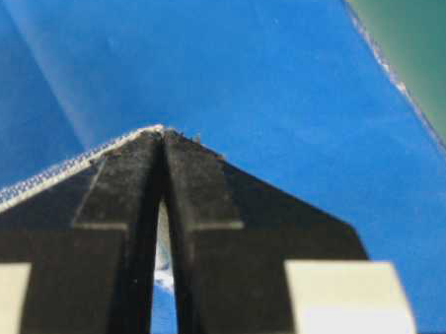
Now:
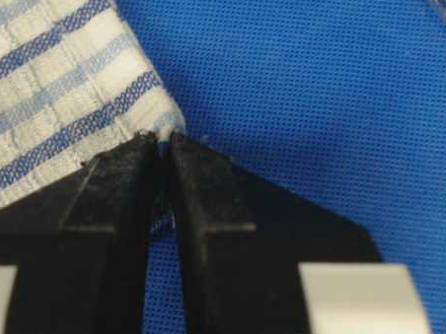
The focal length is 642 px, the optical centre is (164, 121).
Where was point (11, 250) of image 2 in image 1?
on the gripper
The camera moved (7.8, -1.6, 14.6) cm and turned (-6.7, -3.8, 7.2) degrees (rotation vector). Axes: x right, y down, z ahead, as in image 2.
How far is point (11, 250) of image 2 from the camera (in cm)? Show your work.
Same point in image 1: it moves with the camera, so can't triangulate
Depth by eye ≈ 7.7 cm
